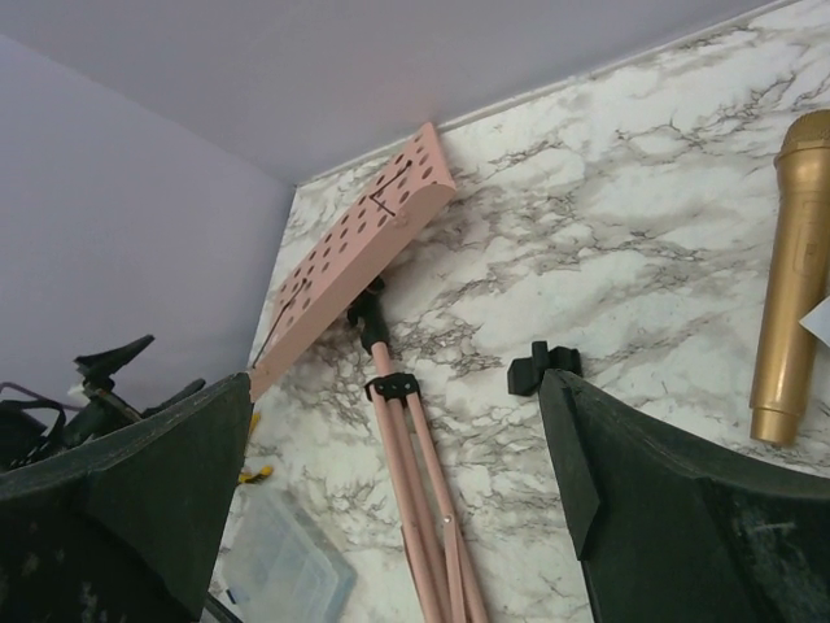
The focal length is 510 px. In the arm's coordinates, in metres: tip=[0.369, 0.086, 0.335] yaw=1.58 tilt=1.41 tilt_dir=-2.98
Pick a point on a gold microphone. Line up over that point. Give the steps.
Gold microphone: at (802, 162)
Spot straight below the gripper: (716, 495)
Gap right in the image ~ 0.121 m
Gap up in the image ~ 0.202 m
Image right, in the arm's axes = (cos(yaw), sin(yaw)) = (cos(1.58), sin(1.58)) = (-0.009, 1.000)
Image up, in the arm's axes = (-sin(yaw), cos(yaw)) = (-1.000, -0.009)
Move = gap right * image right + gap up * image up = 0.121 * (-0.009, 1.000) + 0.202 * (-1.000, -0.009) = (-0.203, 0.119) m
Goal = tip + move = (0.369, 0.086) + (-0.203, 0.119) = (0.166, 0.205) m
Length of the move = sqrt((-0.203)**2 + 0.119**2) = 0.235 m
Lined up already (within 0.02 m)? 0.235 >= 0.02, so no
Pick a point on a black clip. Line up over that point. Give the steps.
Black clip: at (393, 386)
Spot straight below the gripper: (716, 495)
Gap right in the image ~ -0.292 m
Gap up in the image ~ 0.146 m
Image right, in the arm's axes = (cos(yaw), sin(yaw)) = (cos(1.58), sin(1.58)) = (-0.009, 1.000)
Image up, in the arm's axes = (-sin(yaw), cos(yaw)) = (-1.000, -0.009)
Move = gap right * image right + gap up * image up = -0.292 * (-0.009, 1.000) + 0.146 * (-1.000, -0.009) = (-0.143, -0.293) m
Goal = tip + move = (0.369, 0.086) + (-0.143, -0.293) = (0.226, -0.207) m
Length of the move = sqrt((-0.143)**2 + (-0.293)**2) = 0.326 m
Lined up already (within 0.02 m)? 0.326 >= 0.02, so no
